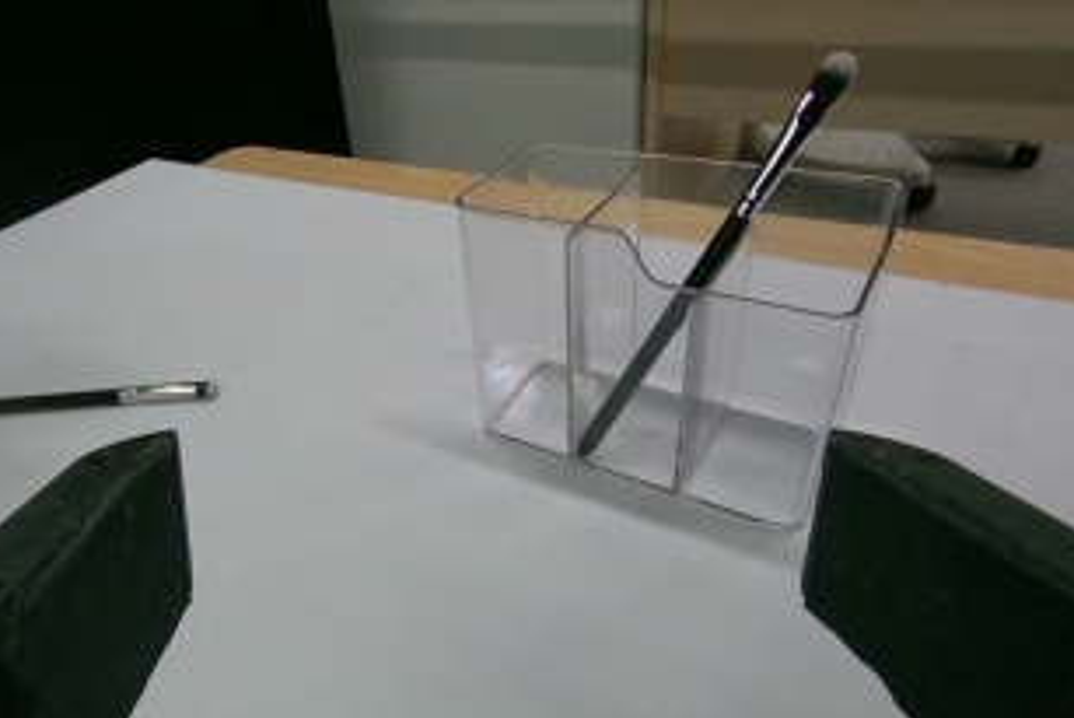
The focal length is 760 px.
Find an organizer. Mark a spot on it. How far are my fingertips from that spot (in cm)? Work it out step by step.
Where the fingertips would meet: pixel (488, 463), depth ~ 11.2 cm
Organizer: pixel (547, 250), depth ~ 24.5 cm
Forward = object depth - fingertip depth = 24.5 - 11.2 = 13.3 cm
Right of the fingertips ~ 2.9 cm
Down from the fingertips ~ -6.1 cm
Total distance = sqrt(forward**2 + right**2 + down**2) = sqrt(13.3**2 + 2.9**2 + (-6.1)**2) = 14.9 cm
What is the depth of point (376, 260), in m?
0.46
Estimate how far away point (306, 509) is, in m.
0.30
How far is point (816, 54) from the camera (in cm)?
123.9
